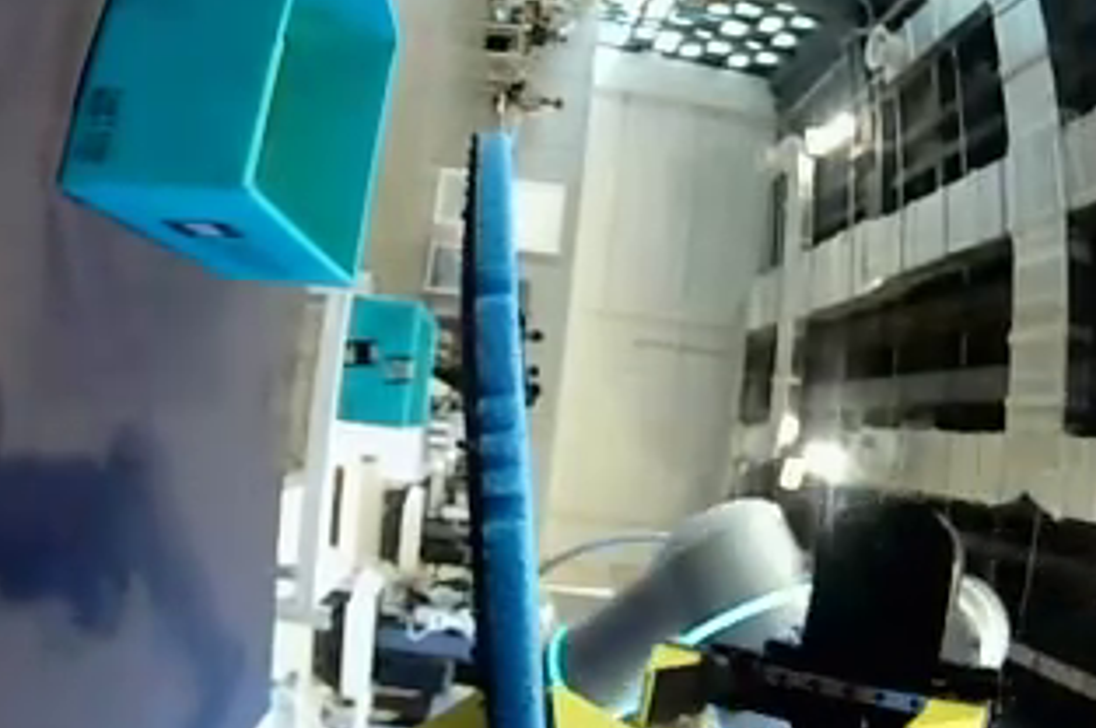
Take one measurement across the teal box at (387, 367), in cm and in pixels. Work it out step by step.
Actual size ≈ 28.1 cm
Edge pixels: (382, 425), (395, 300)
Size in pixels = √((395 - 382)² + (425 - 300)²) = 126 px
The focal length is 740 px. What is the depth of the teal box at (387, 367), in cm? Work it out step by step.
Depth = focal length · actual size / size in pixels = 740 · 28.1 / 126 = 165.0 cm
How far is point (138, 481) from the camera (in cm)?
57.5
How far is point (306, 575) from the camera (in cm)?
157.3
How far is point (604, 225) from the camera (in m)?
7.495
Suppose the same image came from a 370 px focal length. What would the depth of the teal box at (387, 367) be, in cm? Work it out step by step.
Depth = focal length · actual size / size in pixels = 370 · 28.1 / 126 = 82.5 cm
